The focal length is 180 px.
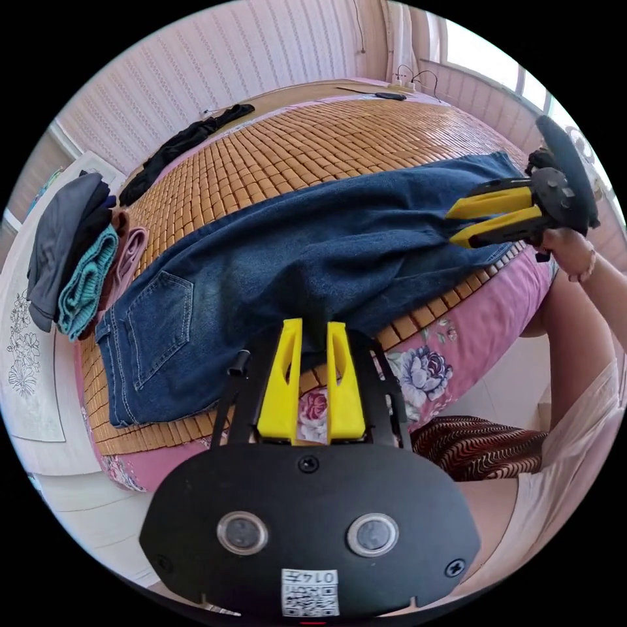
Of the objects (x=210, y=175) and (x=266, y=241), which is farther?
(x=210, y=175)

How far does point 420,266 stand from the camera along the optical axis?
0.215 metres

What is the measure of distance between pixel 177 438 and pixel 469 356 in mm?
460

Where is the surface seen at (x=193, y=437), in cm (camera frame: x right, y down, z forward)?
(-18.6, 17.9, 21.0)

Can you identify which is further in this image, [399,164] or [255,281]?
[399,164]

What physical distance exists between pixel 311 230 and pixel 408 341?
197 mm

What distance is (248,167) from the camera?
1.159ft

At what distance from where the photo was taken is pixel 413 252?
0.219 metres

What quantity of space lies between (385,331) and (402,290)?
0.054 metres

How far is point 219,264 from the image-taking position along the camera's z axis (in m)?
0.250

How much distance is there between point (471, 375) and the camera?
0.643 ft

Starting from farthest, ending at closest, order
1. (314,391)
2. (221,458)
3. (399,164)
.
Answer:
(399,164)
(314,391)
(221,458)

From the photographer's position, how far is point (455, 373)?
0.647ft

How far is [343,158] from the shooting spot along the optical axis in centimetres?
32.1

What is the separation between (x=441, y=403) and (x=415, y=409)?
0.043 meters

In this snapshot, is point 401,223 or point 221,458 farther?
point 401,223

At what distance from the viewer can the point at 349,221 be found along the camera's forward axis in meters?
0.237

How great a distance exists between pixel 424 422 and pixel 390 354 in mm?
115

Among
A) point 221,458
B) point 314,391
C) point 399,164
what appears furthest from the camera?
point 399,164

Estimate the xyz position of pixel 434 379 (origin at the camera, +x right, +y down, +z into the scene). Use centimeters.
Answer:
(15.1, 7.5, 19.8)

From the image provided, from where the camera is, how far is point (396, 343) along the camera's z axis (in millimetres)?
211

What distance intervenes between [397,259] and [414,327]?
3.51 inches

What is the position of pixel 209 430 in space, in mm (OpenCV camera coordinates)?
(-153, 158, 210)
